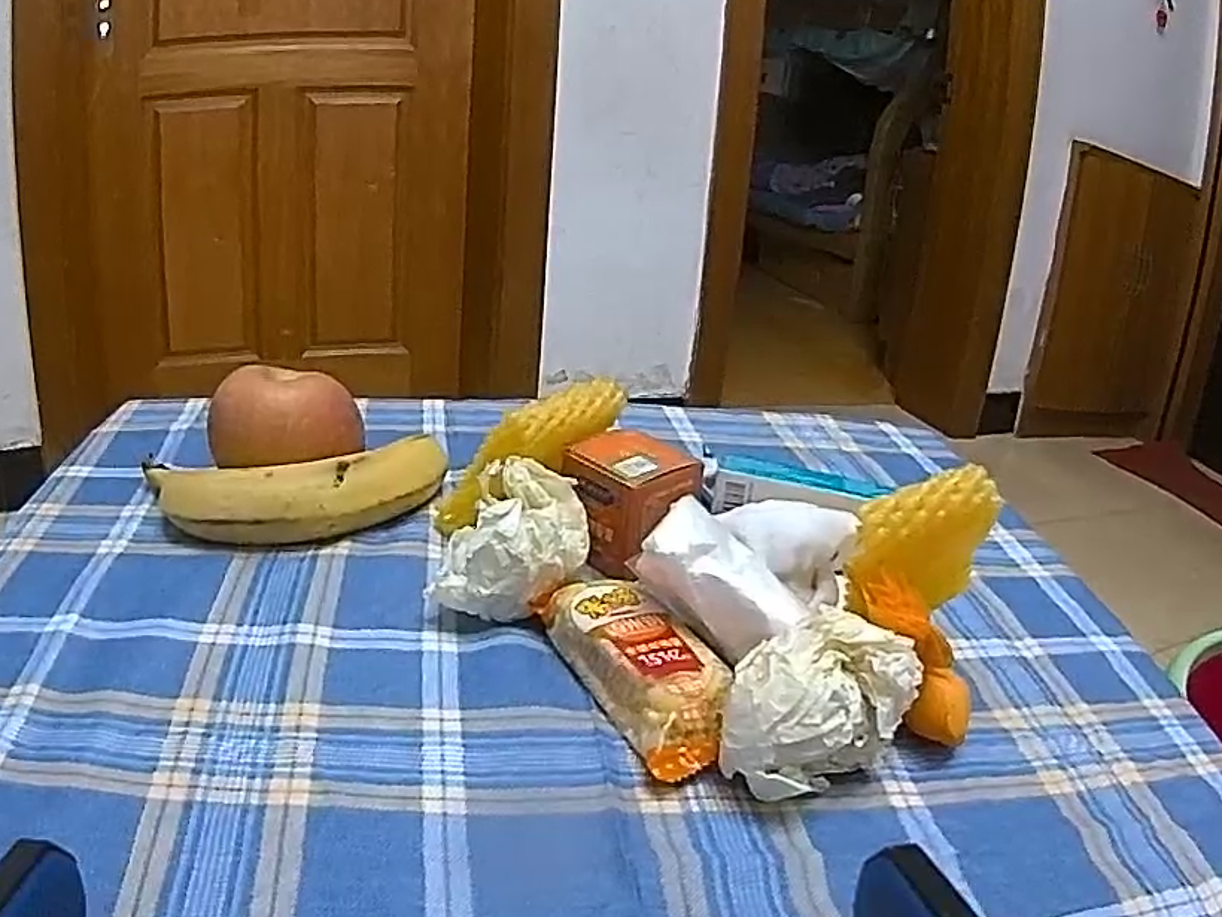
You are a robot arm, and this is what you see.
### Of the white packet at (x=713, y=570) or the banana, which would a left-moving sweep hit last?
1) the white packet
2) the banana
2) the banana

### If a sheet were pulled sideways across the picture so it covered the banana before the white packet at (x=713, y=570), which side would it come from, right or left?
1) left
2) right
1) left

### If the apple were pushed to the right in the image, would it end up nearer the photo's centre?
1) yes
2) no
1) yes

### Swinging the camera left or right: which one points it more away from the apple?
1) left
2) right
2) right

